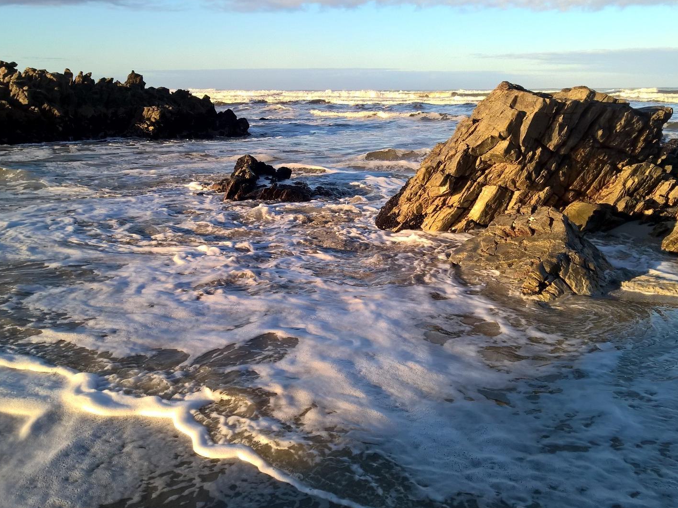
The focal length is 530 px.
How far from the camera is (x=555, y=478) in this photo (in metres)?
2.84

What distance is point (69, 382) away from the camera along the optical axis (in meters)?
3.84

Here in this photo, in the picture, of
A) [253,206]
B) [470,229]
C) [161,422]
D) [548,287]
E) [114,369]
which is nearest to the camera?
[161,422]

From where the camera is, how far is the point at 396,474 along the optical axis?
289cm

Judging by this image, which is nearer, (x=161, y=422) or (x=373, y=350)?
(x=161, y=422)

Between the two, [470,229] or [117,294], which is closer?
[117,294]

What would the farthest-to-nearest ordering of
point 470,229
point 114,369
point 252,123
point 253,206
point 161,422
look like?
point 252,123
point 253,206
point 470,229
point 114,369
point 161,422

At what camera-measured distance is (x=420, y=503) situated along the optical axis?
2.68 m

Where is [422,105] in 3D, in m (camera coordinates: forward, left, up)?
(44.42, -7.03, 12.51)

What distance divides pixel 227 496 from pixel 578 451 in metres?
1.99

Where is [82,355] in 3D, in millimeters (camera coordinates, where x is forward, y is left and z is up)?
(4259, 2040, -811)

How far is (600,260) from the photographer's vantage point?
19.8 ft

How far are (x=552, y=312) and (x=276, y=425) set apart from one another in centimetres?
301

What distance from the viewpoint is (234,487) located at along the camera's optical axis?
2837mm

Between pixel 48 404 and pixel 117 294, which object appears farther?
pixel 117 294

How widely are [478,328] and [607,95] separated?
5.81m

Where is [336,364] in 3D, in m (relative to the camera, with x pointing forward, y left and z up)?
(4.15, 0.02, -0.87)

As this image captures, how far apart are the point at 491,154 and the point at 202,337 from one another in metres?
5.19

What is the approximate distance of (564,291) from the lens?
543 cm

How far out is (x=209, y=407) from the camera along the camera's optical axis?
3.56 m

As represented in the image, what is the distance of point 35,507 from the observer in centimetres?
273

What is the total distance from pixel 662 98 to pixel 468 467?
4808cm

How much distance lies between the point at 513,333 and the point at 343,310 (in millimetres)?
1611
